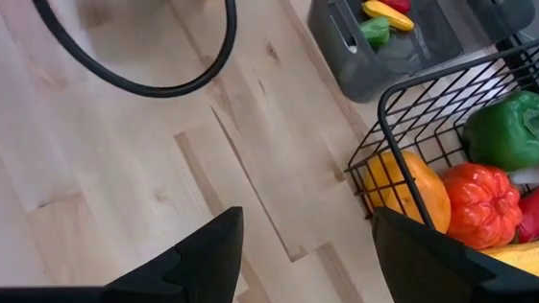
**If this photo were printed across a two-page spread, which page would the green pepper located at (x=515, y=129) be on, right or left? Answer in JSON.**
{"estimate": "right"}

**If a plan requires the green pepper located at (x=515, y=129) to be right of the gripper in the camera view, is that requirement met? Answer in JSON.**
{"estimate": "yes"}

